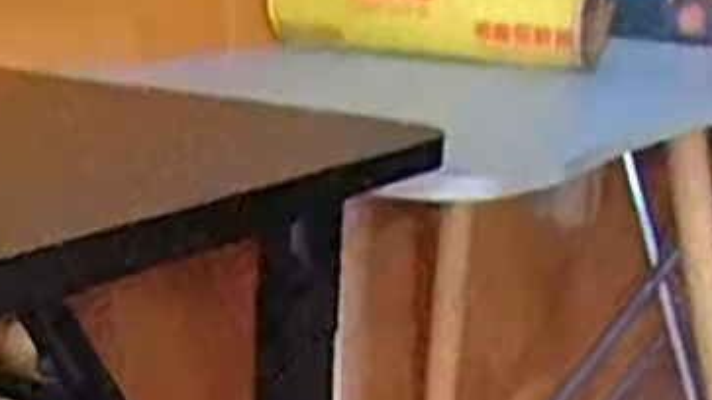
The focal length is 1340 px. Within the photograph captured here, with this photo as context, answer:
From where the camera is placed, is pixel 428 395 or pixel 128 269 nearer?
pixel 128 269

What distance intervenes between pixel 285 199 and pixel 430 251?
0.857 meters

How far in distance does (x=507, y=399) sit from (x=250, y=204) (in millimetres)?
1062

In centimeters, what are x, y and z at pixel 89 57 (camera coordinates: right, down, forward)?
(-26.0, -13.9, 131.3)

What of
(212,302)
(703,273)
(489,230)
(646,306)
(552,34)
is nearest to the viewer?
(212,302)

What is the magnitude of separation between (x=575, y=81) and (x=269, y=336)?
617 mm

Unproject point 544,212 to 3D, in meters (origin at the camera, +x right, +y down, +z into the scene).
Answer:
(0.216, 0.015, 1.546)

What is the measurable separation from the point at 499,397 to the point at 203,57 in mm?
595

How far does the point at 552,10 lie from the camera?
1150 mm

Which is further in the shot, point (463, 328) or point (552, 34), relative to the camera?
point (463, 328)

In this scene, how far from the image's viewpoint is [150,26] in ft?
4.334

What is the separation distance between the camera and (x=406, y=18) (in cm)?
124.8

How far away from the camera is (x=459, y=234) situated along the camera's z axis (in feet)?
4.820

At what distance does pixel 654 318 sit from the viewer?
1.629 metres

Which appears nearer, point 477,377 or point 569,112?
point 569,112

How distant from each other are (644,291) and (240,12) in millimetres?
628

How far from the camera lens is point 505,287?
5.041ft

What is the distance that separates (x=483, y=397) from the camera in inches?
63.97

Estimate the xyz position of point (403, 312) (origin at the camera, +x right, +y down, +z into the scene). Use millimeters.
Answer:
(55, 131, 1558)

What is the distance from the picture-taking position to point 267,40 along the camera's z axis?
4.310 feet

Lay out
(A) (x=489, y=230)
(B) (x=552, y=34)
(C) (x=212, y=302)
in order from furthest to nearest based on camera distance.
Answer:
1. (A) (x=489, y=230)
2. (B) (x=552, y=34)
3. (C) (x=212, y=302)

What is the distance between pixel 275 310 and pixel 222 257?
0.038m

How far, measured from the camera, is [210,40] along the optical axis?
1323mm
